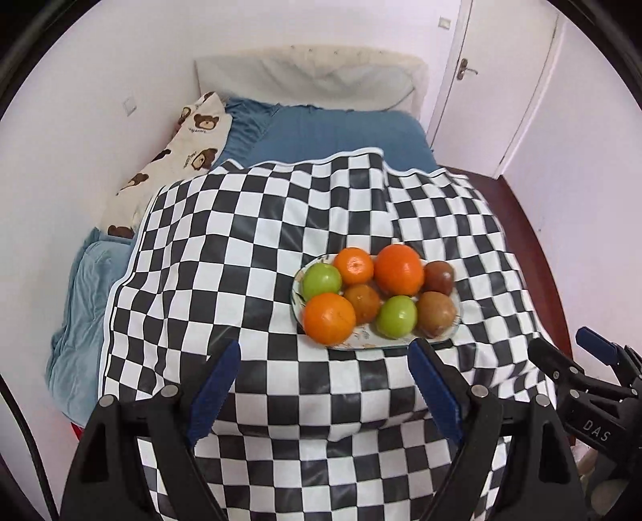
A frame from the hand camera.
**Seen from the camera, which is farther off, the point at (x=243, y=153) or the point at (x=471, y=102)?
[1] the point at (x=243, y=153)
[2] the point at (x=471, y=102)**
2

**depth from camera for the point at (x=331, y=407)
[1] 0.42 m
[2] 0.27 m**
2

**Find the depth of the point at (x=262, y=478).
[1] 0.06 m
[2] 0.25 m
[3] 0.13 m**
2

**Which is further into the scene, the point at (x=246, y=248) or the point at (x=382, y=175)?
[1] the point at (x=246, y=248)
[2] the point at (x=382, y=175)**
2

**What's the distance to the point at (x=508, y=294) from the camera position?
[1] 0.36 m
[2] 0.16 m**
1

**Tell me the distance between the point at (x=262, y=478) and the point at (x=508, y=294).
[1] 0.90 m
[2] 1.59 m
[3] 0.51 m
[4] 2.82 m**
3

